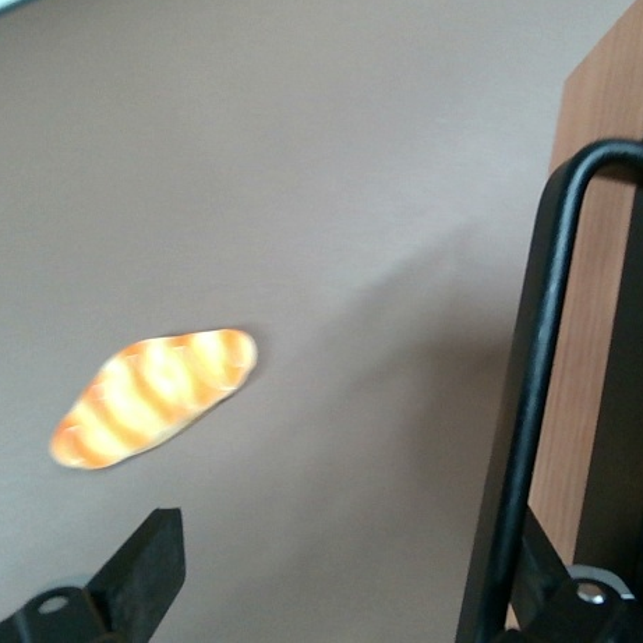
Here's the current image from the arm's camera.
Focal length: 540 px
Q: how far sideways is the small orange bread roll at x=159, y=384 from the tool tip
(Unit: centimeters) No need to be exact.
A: 12 centimeters to the left
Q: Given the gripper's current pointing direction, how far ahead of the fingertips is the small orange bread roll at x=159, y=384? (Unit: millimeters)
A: approximately 175 millimeters
